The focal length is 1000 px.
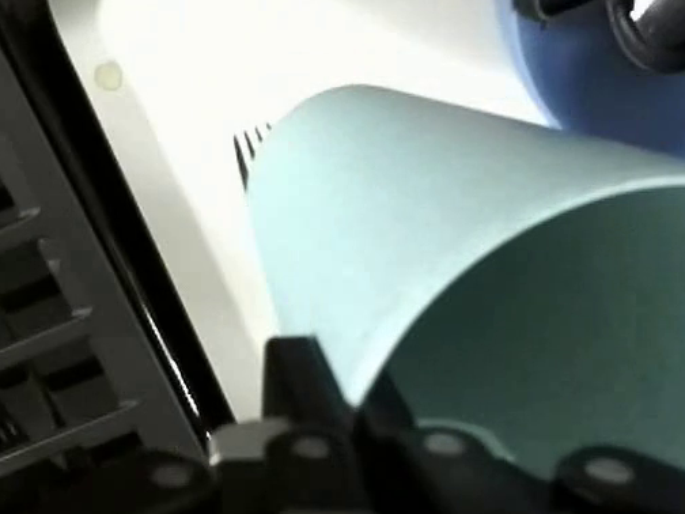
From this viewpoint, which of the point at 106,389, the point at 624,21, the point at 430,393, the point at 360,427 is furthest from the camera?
the point at 106,389

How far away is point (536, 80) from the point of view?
0.407 m

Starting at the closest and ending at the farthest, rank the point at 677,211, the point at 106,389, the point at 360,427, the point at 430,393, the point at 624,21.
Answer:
the point at 360,427 < the point at 677,211 < the point at 430,393 < the point at 624,21 < the point at 106,389

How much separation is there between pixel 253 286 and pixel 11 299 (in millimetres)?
115

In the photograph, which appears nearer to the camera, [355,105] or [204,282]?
[355,105]

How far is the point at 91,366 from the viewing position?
47.0cm

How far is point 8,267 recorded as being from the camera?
0.445 m

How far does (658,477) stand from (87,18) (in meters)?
0.343

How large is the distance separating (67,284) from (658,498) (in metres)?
0.336

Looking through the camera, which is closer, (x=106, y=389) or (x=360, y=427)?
(x=360, y=427)

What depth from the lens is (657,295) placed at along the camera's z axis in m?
0.209

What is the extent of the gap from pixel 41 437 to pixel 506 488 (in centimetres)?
35.9

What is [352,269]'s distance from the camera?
0.548 feet

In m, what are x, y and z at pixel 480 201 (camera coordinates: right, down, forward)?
(0.020, -0.008, 0.158)

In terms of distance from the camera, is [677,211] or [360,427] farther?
[677,211]

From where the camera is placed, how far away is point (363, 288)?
16.0 centimetres

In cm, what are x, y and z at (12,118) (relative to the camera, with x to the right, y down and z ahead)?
(-13.4, -5.7, 39.1)

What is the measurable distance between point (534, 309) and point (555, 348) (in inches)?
0.43

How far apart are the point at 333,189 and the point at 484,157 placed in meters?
0.034

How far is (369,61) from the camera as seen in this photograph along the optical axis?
0.445 meters

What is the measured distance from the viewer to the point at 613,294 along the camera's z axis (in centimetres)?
21.9

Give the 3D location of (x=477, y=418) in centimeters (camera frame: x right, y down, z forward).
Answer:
(2.9, 3.6, 23.2)

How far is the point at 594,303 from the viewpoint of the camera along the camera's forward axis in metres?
0.223
